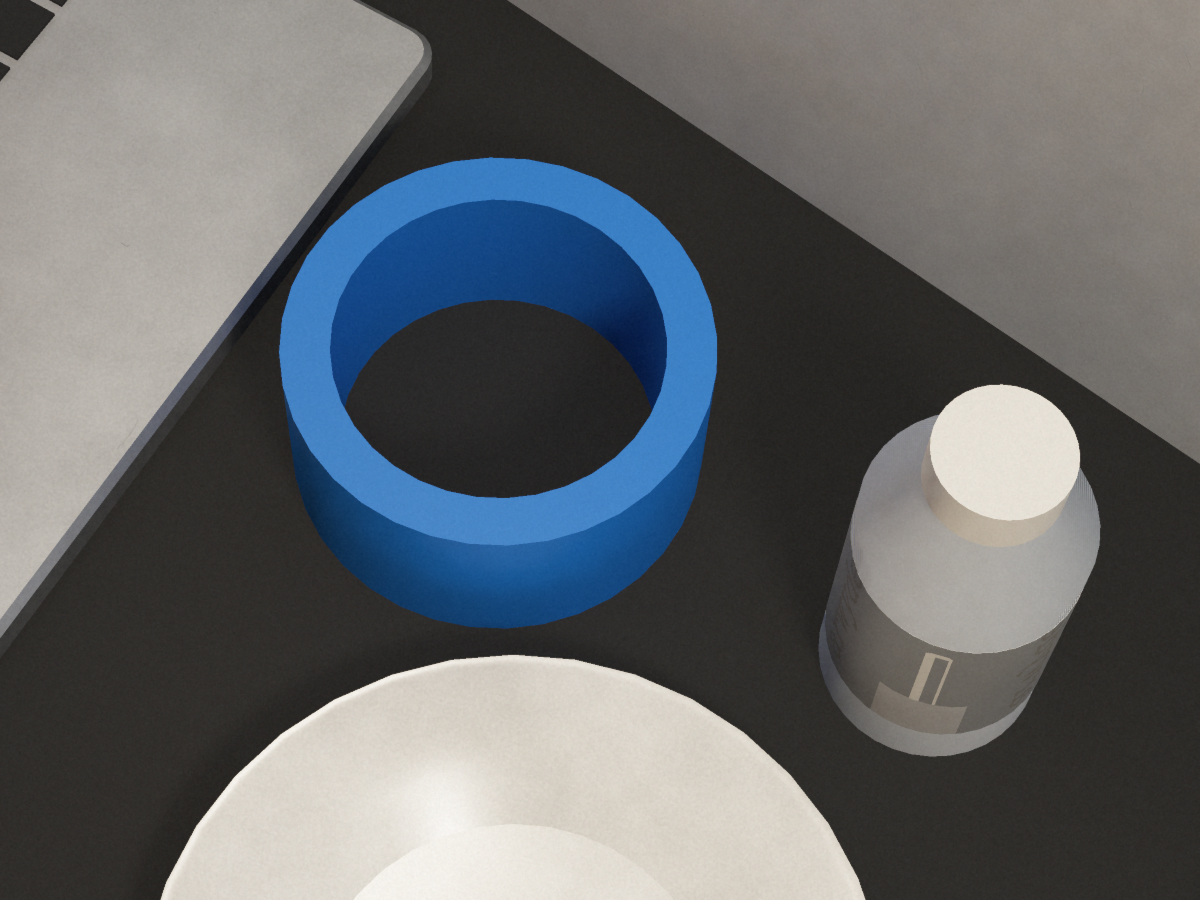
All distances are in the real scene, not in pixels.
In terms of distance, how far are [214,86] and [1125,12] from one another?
0.24 m

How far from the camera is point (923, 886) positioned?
635 millimetres

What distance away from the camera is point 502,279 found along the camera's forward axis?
686mm

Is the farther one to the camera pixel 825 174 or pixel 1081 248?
pixel 825 174

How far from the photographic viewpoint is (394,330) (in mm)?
689

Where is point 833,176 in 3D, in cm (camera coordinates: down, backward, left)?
(-6.7, -69.4, -5.7)

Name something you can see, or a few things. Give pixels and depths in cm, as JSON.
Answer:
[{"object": "bottle", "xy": [959, 572], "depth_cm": 57.3}]

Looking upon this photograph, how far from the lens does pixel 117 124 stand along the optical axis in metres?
0.70

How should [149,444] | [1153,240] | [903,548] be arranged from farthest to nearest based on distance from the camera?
[149,444], [1153,240], [903,548]

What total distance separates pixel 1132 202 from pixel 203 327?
221 millimetres

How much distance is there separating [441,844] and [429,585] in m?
0.06

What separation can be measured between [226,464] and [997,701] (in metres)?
0.19

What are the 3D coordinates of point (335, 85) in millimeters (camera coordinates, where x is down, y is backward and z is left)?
(-91, -707, 66)

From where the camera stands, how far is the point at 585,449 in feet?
2.23

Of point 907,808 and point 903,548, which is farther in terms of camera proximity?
point 907,808

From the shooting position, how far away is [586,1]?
70.8cm

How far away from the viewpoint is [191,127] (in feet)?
2.30

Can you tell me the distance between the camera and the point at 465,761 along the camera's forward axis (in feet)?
2.07
